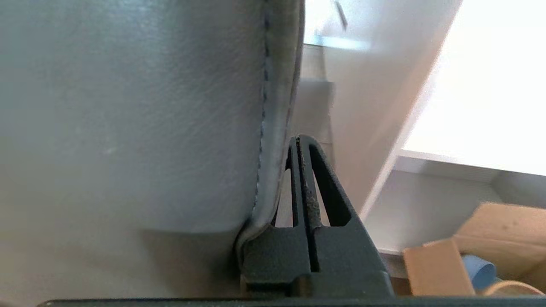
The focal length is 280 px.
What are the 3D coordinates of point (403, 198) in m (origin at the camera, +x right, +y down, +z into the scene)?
(0.426, 0.146, 0.920)

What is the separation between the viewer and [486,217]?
591mm

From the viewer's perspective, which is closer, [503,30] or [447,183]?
[503,30]

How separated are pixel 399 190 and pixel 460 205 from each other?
0.193m

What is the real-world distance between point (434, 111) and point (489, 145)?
6.79 inches

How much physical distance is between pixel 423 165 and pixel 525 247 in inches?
15.57

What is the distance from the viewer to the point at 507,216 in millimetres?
578

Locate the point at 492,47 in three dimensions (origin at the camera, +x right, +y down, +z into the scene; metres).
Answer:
(0.326, -0.163, 0.413)

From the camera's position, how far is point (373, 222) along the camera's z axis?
828mm

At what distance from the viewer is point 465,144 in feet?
1.788

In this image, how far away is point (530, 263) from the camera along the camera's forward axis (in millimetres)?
664

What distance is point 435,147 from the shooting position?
0.521 metres

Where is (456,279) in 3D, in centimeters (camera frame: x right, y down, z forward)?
(40.7, 28.4, 62.0)

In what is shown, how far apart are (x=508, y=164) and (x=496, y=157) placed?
0.023m

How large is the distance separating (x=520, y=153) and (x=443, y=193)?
0.441 metres

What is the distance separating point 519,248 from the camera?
2.092 feet

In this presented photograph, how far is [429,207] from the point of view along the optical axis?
0.889 m

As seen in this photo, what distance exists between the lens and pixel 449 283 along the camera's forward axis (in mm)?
626

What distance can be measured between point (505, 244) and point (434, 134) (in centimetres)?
35.3
